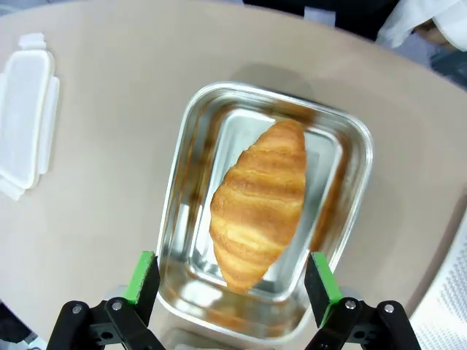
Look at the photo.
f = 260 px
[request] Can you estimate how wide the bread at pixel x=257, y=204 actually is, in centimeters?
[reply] 5.6
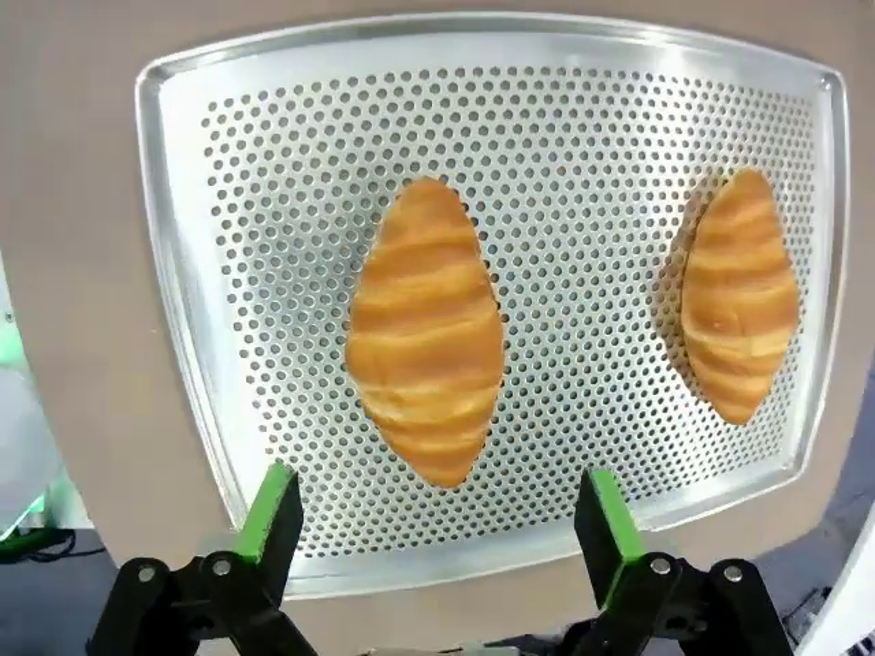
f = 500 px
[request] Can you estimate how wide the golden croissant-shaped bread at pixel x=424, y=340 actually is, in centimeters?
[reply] 6.5
